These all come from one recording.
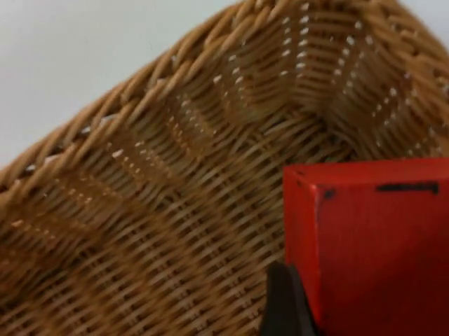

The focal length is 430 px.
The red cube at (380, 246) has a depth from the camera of 3.6 in.
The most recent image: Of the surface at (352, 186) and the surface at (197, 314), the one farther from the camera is the surface at (197, 314).
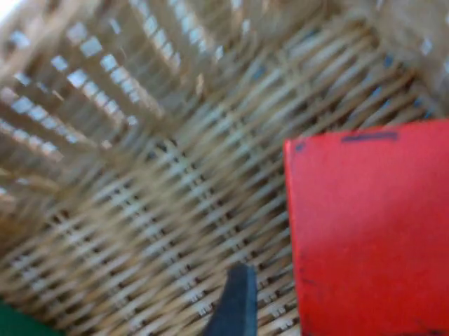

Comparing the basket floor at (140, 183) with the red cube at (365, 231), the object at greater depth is the basket floor.
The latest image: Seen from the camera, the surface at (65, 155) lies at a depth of 5.6 in.
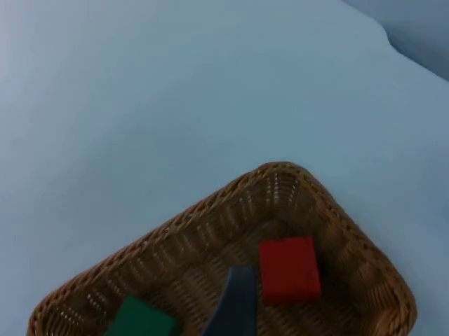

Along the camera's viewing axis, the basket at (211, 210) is 16.2 in out.
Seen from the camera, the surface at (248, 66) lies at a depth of 22.8 in.
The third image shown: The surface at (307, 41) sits 23.4 in from the camera.
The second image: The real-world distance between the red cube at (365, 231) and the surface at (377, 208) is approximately 0.2 in.
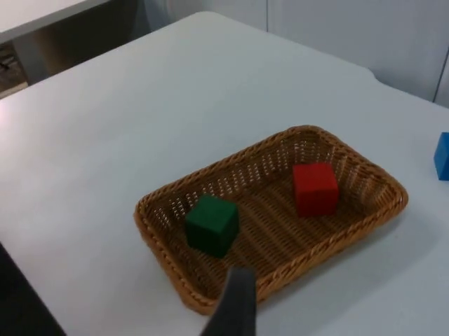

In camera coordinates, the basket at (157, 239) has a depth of 19.0 in.
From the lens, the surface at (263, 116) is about 29.5 in away.
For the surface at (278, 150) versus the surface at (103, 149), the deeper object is the surface at (103, 149).
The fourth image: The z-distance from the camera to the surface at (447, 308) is 18.1 in.
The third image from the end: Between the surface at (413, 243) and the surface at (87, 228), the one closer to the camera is the surface at (413, 243).
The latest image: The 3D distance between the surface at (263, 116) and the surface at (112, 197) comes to 11.6 in.
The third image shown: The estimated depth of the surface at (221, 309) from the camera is 3.6 in.
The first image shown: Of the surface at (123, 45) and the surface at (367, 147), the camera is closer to the surface at (367, 147).
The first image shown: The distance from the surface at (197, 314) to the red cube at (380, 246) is 5.0 in.
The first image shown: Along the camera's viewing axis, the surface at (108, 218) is 8.0 in out.
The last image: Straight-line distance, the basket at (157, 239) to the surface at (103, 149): 11.2 in.
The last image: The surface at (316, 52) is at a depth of 35.6 in.
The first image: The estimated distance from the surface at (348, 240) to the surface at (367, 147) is 4.6 in.
